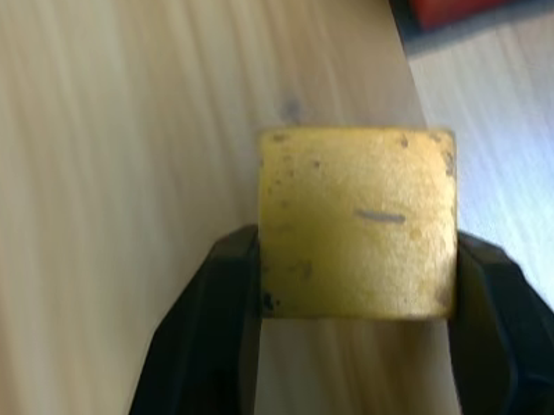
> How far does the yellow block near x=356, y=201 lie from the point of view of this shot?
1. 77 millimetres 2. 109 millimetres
2.
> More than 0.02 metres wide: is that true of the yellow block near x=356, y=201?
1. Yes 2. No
1.
